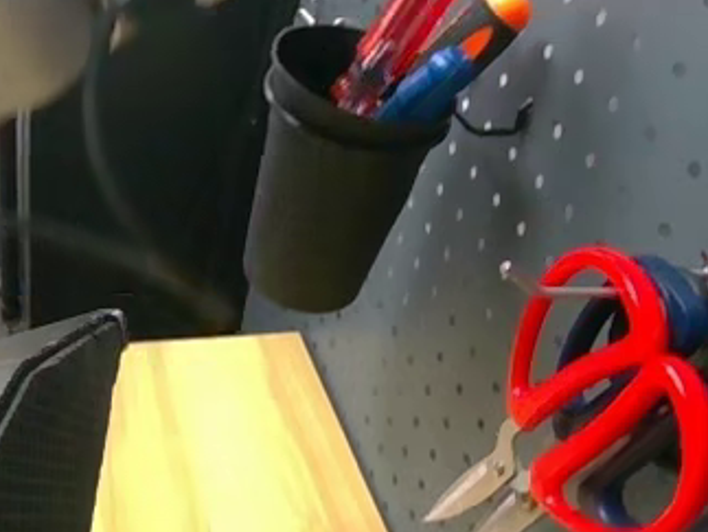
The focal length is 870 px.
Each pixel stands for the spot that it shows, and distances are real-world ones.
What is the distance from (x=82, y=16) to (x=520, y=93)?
0.192 meters

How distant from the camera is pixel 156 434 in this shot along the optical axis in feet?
1.727

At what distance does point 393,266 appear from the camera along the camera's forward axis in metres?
0.497

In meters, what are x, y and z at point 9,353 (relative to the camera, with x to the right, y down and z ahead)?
(-0.034, 0.009, 0.084)

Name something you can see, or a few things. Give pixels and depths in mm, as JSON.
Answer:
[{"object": "red-handled screwdriver", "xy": [404, 14], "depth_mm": 335}, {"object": "black cup", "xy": [334, 171], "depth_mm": 344}]

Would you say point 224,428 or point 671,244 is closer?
point 671,244

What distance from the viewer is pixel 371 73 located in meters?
0.347

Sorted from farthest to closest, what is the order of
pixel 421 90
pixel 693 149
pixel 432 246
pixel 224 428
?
pixel 224 428 → pixel 432 246 → pixel 421 90 → pixel 693 149

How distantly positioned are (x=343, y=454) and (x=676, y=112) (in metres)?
0.332

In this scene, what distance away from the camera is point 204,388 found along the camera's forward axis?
0.566 m

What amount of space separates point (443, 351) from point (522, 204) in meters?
0.103

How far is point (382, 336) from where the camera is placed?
511 mm

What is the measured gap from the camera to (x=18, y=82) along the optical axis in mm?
247

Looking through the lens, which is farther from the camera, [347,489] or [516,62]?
[347,489]

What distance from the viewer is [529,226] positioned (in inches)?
14.34

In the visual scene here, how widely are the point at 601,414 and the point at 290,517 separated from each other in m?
0.281

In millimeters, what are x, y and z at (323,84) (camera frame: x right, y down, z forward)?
(-14, -84, 397)

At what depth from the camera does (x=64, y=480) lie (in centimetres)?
8.5
